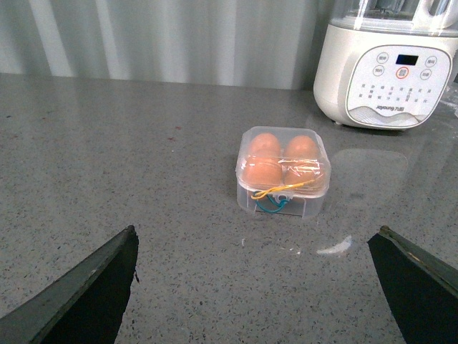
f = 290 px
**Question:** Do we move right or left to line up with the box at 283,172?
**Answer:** right

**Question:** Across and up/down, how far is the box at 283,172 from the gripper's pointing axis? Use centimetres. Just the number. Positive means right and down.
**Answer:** 5.0, 7.8

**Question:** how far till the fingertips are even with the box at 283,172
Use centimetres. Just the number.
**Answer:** 18.7

